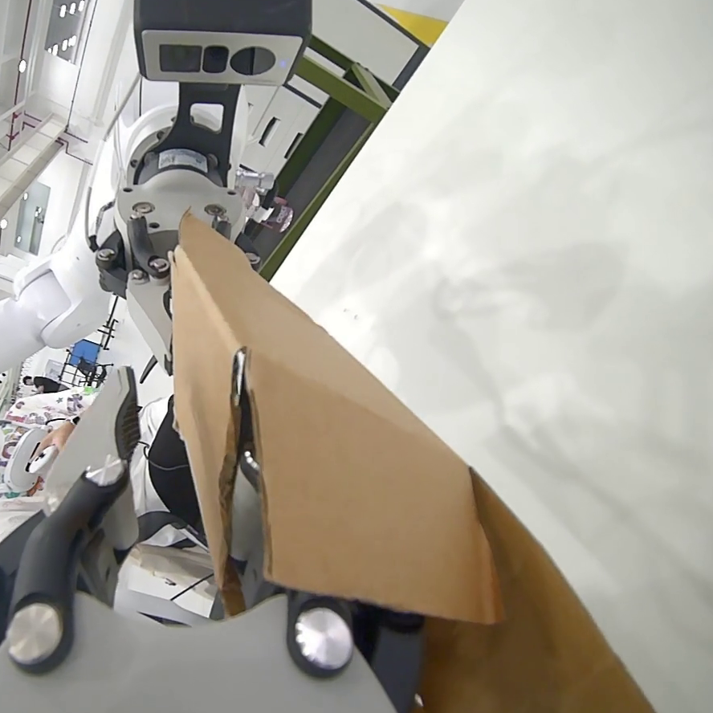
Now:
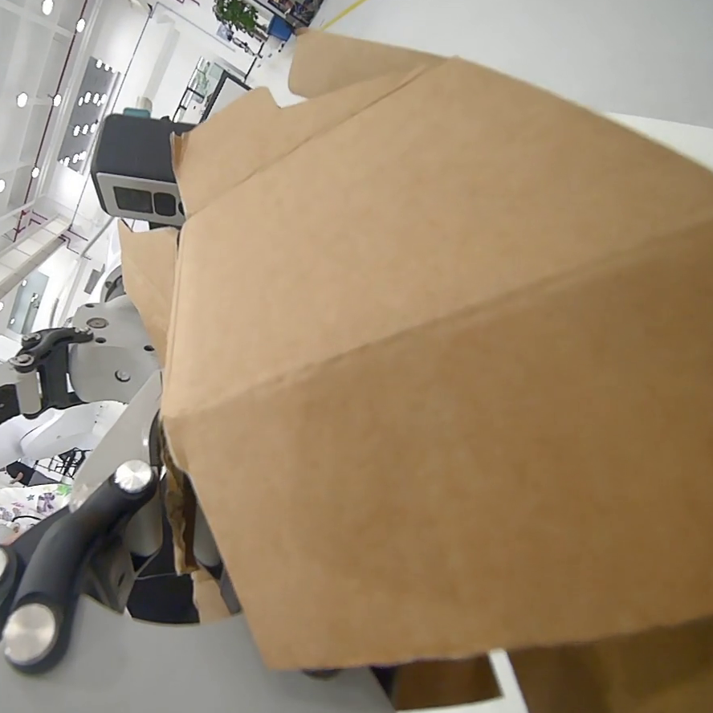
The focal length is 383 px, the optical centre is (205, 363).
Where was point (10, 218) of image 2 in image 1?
[2, 123]
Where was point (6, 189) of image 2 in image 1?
out of view
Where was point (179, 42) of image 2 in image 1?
out of view
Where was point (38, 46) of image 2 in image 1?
out of view
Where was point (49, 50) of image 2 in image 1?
out of view
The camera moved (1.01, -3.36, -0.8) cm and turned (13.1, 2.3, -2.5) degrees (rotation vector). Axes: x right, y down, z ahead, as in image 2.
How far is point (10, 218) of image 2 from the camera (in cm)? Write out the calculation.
Same point in image 1: (2, 123)
Lens distortion: too large to triangulate
Depth by eye ~ 583.8 cm
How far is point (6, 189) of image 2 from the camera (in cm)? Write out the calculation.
Same point in image 1: out of view, so can't triangulate
Depth by eye ~ 554.5 cm
